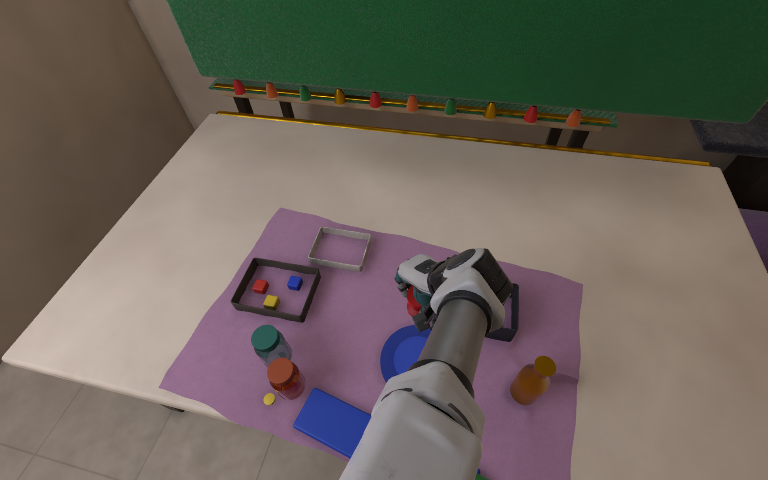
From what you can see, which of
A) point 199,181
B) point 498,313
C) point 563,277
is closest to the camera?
point 498,313

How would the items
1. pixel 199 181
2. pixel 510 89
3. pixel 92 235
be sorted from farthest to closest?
1. pixel 92 235
2. pixel 199 181
3. pixel 510 89

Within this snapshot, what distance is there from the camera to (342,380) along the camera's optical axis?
35.31 inches

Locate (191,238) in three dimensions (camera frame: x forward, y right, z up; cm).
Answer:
(118.7, -60.7, 0.5)

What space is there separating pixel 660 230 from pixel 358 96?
113.3 centimetres

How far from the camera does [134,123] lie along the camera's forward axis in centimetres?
221.7

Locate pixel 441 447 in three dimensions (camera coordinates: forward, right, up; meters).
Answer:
(0.245, 0.037, -0.135)

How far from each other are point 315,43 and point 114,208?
1661 millimetres

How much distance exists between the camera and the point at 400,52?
1251mm

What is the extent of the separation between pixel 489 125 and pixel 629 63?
1.04 meters

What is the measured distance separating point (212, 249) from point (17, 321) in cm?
137.9

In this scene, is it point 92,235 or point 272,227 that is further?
point 92,235

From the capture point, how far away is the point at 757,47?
1020 mm

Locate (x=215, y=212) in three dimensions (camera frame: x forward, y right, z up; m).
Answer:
(1.252, -0.560, 0.091)

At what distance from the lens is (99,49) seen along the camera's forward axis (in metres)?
1.95

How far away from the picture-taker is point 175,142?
255.4 centimetres

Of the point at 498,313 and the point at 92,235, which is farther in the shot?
the point at 92,235

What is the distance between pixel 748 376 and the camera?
864 millimetres

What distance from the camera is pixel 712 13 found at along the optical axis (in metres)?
0.98

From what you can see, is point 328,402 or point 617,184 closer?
point 328,402

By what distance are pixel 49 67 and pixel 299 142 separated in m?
1.31

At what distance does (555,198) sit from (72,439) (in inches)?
80.91

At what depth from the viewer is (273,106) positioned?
239.1 cm
